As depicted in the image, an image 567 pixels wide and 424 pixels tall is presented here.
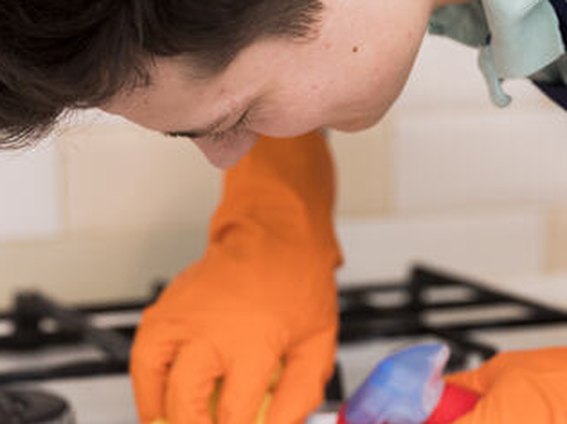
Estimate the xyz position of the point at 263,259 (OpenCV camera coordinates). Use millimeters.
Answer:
(-14, 34, 1214)

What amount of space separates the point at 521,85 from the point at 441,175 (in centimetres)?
13

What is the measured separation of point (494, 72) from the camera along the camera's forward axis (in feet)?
3.44

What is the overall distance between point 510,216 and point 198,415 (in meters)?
0.71

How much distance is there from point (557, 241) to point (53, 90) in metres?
0.94

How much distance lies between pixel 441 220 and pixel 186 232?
0.27m

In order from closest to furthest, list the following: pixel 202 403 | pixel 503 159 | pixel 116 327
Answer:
1. pixel 202 403
2. pixel 116 327
3. pixel 503 159

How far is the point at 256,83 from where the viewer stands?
94 centimetres

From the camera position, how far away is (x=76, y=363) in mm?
1248

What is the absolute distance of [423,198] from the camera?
1.68 m

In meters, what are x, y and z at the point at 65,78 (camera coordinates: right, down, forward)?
(-0.11, -0.07, 0.88)

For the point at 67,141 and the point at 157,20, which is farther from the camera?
the point at 67,141

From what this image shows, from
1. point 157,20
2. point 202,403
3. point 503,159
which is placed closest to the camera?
point 157,20

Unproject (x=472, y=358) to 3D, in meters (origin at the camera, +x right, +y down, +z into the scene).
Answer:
(0.15, 0.12, 1.36)

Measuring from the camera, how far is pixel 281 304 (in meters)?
1.17

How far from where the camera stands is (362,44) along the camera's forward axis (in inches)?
37.4

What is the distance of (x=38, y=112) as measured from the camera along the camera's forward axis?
36.2 inches

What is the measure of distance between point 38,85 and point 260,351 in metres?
0.30

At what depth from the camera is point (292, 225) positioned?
1260mm

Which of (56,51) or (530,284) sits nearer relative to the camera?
(56,51)

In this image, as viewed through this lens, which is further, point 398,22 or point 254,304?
point 254,304

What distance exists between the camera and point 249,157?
4.25 ft

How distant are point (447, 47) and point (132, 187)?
13.4 inches
